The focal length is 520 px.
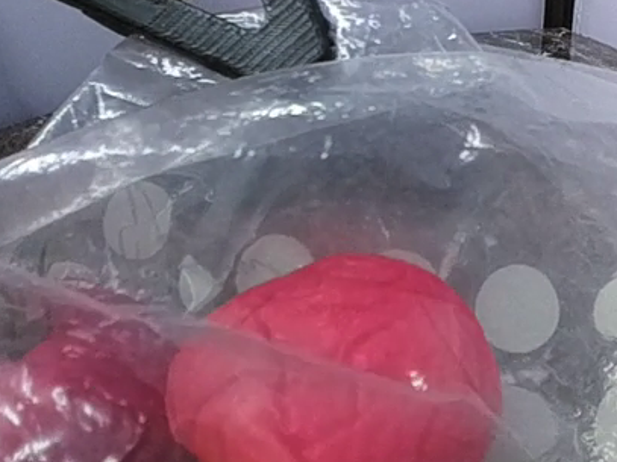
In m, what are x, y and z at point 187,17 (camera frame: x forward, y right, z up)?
(0.105, -0.027, 0.047)

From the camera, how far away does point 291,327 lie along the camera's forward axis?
9.3 centimetres

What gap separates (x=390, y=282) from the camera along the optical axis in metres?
0.099

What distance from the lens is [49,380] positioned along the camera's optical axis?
0.303ft

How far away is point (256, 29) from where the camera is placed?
10.4 centimetres

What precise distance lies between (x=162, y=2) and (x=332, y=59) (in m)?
0.040

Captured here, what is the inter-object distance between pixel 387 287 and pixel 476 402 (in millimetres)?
28

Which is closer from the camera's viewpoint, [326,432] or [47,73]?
[326,432]

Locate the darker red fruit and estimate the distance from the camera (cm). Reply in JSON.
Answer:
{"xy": [15, 432], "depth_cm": 8.6}

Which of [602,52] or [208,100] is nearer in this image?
[208,100]

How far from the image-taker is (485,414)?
89mm

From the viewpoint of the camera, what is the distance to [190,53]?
0.350 ft

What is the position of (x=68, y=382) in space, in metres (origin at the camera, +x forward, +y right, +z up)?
(0.093, -0.048, -0.029)

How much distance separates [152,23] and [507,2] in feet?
2.018

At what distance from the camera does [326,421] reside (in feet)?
0.261

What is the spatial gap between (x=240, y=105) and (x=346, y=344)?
0.054m

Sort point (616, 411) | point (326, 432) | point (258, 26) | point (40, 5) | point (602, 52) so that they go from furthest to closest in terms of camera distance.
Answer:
point (602, 52) > point (40, 5) > point (616, 411) > point (258, 26) > point (326, 432)

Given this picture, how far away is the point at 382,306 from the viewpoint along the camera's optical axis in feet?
0.308
